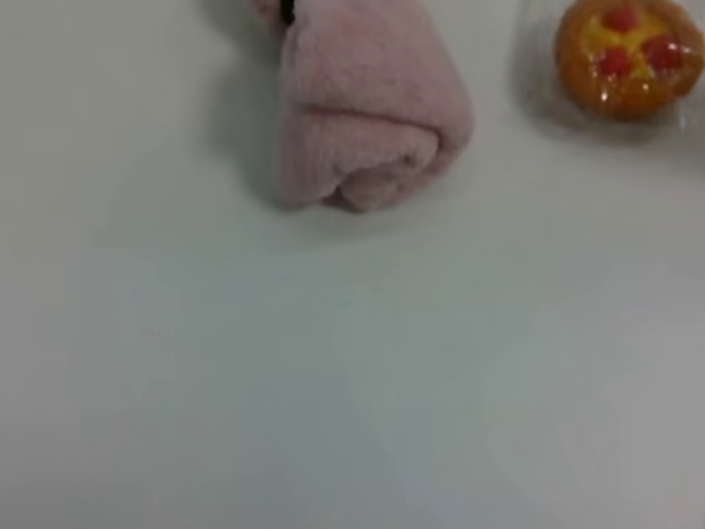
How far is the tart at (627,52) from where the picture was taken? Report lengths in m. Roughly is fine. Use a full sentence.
Measured from the camera, the tart at (627,52) is 0.43 m away.

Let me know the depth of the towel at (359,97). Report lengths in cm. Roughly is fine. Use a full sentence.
Along the camera's viewing axis, the towel at (359,97) is 37 cm out.

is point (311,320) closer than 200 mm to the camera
no

